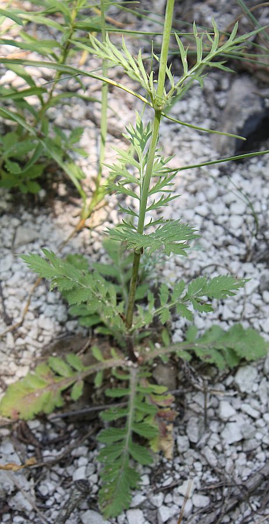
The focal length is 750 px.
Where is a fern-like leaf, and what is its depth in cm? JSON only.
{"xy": [126, 442], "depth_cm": 61.2}
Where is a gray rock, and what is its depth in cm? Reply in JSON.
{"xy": [237, 113], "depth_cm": 75.3}
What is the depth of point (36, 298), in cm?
69.6
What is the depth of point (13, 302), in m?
0.692
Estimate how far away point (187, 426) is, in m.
0.643
